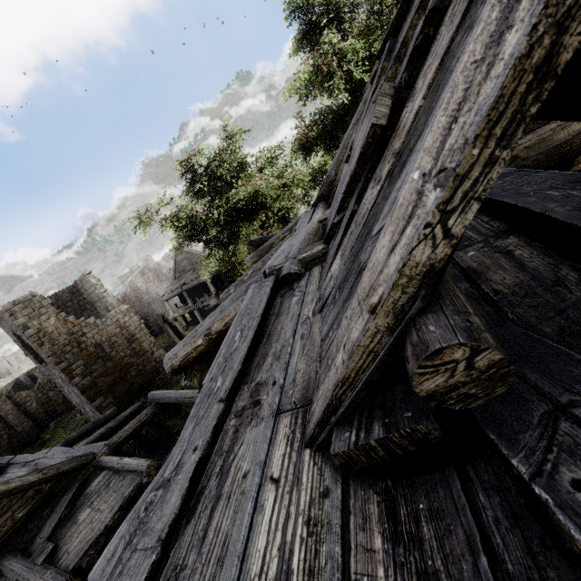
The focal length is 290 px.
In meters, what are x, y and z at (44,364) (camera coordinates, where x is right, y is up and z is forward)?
(-17.58, -5.28, 20.72)

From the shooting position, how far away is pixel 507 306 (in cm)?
138

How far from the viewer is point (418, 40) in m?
1.76

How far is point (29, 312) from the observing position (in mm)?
18656

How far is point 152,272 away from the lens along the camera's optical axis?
48344 millimetres

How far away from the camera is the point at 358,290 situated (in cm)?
126

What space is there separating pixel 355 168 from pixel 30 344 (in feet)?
83.3

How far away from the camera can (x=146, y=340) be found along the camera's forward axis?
23.5 m

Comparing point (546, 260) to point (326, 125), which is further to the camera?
point (326, 125)

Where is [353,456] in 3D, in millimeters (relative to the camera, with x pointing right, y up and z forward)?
(227, -595, 1044)

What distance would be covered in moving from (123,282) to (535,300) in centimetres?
6103

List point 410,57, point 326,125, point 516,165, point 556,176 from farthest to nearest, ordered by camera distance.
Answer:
point 326,125 > point 516,165 > point 556,176 > point 410,57

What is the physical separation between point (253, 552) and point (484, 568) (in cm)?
75

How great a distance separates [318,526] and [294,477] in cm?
23

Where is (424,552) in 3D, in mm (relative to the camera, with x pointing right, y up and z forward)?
(371, -726, 805)

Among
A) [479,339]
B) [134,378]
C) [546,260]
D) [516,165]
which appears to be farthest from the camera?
[134,378]

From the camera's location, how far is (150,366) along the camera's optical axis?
23188 millimetres

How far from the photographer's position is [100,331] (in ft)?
69.8

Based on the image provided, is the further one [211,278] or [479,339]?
[211,278]

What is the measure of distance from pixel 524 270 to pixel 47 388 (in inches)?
2023

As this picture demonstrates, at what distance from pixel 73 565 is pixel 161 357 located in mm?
19550

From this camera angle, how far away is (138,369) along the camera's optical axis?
885 inches

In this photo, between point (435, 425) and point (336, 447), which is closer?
point (435, 425)
